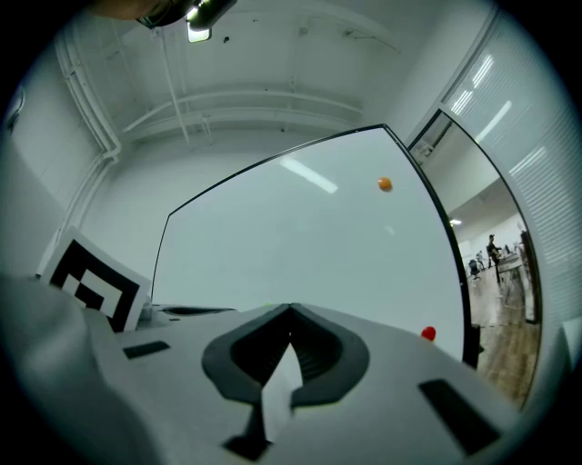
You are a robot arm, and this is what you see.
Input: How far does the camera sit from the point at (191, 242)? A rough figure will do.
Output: 464 millimetres
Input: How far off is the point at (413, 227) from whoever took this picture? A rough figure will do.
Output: 214 millimetres
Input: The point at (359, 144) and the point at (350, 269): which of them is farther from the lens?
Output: the point at (359, 144)
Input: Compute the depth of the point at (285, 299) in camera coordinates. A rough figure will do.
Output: 264 millimetres
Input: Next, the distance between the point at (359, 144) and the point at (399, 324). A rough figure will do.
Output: 437 millimetres
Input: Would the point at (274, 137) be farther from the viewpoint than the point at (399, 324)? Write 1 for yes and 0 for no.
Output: 1
